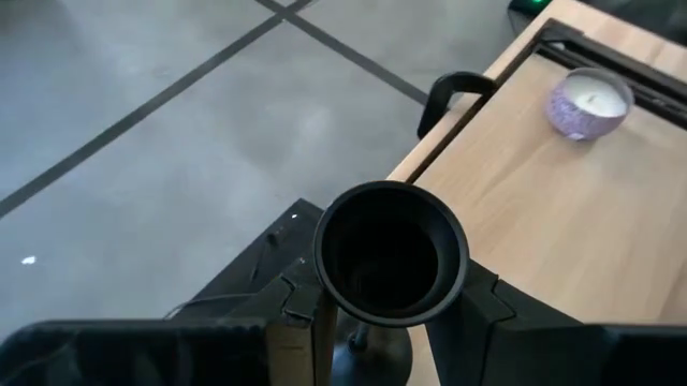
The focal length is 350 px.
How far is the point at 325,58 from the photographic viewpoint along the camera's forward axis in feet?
5.827

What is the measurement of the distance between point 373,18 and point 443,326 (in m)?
2.112

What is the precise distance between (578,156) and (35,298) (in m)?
1.639

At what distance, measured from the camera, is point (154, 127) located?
61.64 inches

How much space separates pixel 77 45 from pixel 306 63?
1208 millimetres

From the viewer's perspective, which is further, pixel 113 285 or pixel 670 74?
pixel 113 285

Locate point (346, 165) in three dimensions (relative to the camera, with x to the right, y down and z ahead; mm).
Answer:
(3, -131, 1491)

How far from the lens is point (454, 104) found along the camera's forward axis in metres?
0.526

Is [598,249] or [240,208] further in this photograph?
[240,208]

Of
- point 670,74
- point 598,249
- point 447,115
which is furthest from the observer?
point 670,74

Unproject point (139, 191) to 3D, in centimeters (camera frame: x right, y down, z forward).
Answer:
(-84.7, -2.0, 141.7)

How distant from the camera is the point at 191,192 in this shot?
55.93 inches

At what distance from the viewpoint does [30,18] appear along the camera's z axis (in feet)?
6.163

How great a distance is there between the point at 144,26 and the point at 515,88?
7.025 ft

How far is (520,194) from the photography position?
29.0cm

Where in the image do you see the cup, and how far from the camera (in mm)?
(389, 257), 104 mm

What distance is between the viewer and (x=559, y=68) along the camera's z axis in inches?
14.14

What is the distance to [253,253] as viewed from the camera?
80.7 cm
